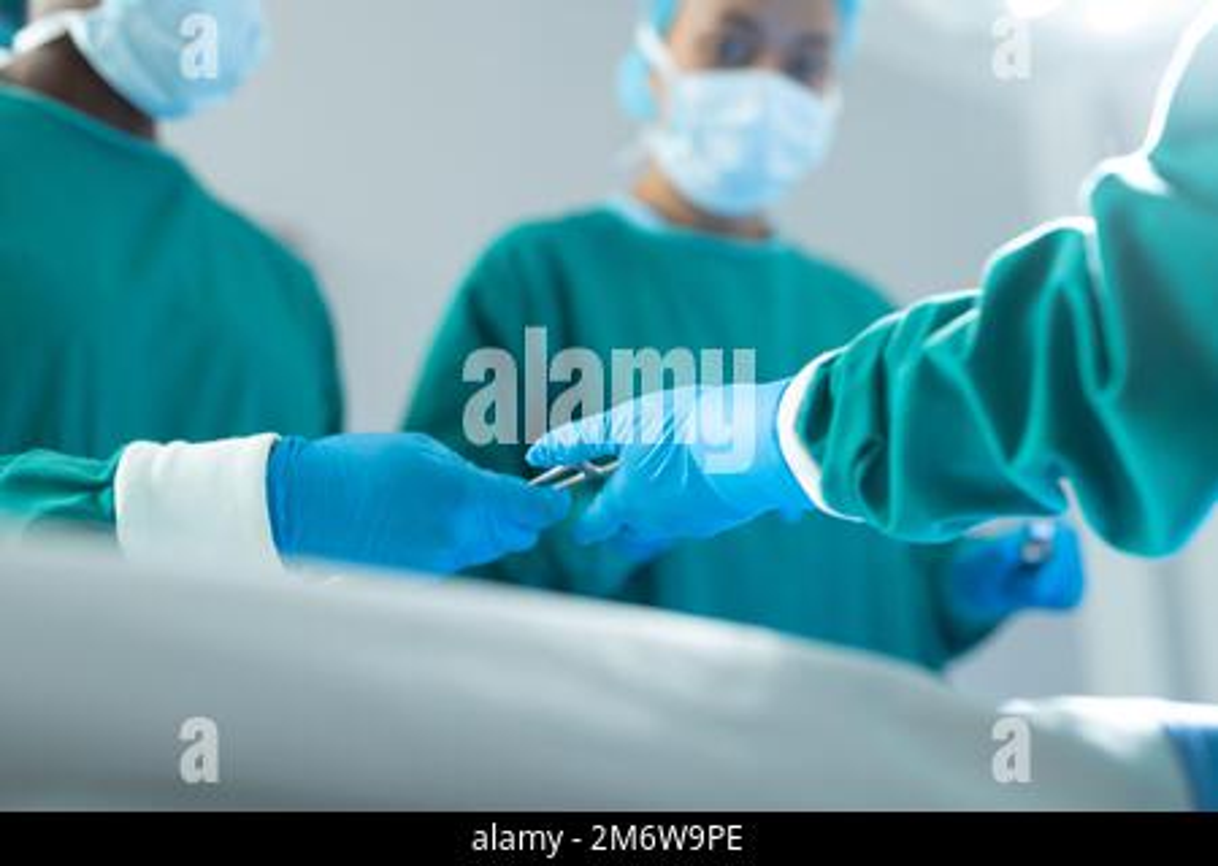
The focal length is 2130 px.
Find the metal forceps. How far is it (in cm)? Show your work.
Pixel: (575, 474)
Endpoints: (529, 483), (621, 464)
Size in the image = √((621 − 529)² + (483 − 464)²) = 94 px
Real size ≈ 5.6 cm
Depth = focal length × real size ÷ size in the image = 2130 × 5.6 ÷ 94 = 126.9 cm
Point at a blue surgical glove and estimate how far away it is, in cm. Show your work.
Pixel: (399, 504)
Endpoints: (269, 491), (558, 520)
Size in the image = √((558 − 269)² + (520 − 491)²) = 290 px
Real size ≈ 15.8 cm
Depth = focal length × real size ÷ size in the image = 2130 × 15.8 ÷ 290 = 116.0 cm
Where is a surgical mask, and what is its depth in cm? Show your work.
Pixel: (737, 133)
Endpoints: (664, 109), (824, 161)
Size in the image = √((824 − 664)² + (161 − 109)²) = 168 px
Real size ≈ 13.6 cm
Depth = focal length × real size ÷ size in the image = 2130 × 13.6 ÷ 168 = 172.4 cm
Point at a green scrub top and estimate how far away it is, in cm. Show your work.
Pixel: (661, 315)
Endpoints: (510, 234), (937, 667)
Size in the image = √((937 − 510)² + (667 − 234)²) = 608 px
Real size ≈ 48.0 cm
Depth = focal length × real size ÷ size in the image = 2130 × 48.0 ÷ 608 = 168.2 cm
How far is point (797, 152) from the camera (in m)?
1.743
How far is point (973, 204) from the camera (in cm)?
228.5
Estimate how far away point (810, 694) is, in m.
0.919
